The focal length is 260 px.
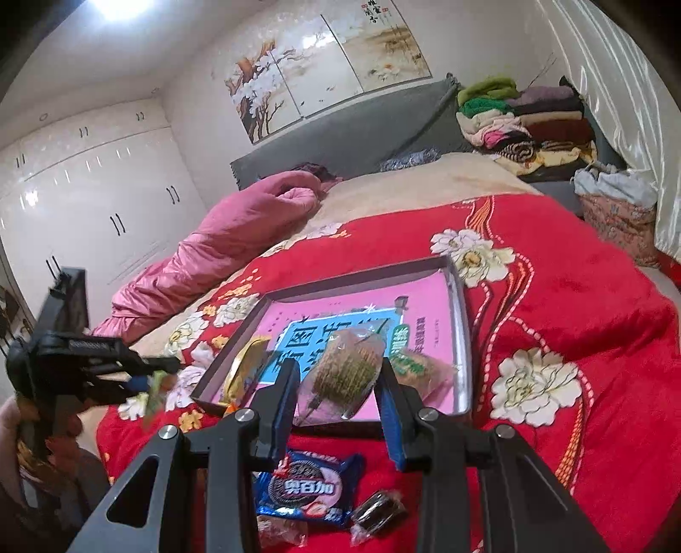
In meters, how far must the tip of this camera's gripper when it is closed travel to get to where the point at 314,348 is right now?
0.19

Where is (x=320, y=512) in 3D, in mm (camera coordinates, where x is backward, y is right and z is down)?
(-131, -12, 144)

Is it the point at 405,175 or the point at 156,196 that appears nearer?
the point at 405,175

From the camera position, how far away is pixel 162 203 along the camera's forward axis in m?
2.19

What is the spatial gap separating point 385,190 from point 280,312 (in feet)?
2.70

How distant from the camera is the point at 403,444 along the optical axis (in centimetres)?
6.8

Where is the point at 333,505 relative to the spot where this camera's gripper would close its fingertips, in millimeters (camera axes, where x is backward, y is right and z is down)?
(-6, -4, 103)

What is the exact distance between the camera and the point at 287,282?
520 mm

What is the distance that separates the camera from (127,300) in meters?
0.69

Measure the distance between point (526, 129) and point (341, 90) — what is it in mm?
1534

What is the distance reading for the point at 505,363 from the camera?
190 millimetres

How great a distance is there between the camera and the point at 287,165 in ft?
6.79

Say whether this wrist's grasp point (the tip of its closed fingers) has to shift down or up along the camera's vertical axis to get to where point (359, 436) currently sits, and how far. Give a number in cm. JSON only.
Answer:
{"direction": "down", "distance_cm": 7.1}

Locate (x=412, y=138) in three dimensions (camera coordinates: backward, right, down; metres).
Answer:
(-1.643, 0.559, -1.192)

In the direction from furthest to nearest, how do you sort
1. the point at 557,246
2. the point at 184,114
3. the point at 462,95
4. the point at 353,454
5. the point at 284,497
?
the point at 184,114 → the point at 462,95 → the point at 557,246 → the point at 353,454 → the point at 284,497

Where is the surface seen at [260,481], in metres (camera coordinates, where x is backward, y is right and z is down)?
(-0.147, -0.055, 0.132)

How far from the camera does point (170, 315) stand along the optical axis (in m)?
0.73

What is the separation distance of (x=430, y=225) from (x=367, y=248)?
0.460ft

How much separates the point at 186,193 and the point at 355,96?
208.2 centimetres

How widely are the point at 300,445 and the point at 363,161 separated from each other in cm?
205.3

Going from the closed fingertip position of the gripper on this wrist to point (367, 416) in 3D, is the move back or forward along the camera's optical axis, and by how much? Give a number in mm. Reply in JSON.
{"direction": "forward", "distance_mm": 75}

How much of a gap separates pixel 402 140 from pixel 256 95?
1.52 metres

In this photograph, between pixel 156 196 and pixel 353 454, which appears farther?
pixel 156 196

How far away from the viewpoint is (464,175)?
84.6 centimetres

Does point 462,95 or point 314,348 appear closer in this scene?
point 314,348

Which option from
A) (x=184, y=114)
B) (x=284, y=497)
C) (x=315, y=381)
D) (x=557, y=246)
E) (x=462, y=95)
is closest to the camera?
(x=315, y=381)

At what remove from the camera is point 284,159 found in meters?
2.06
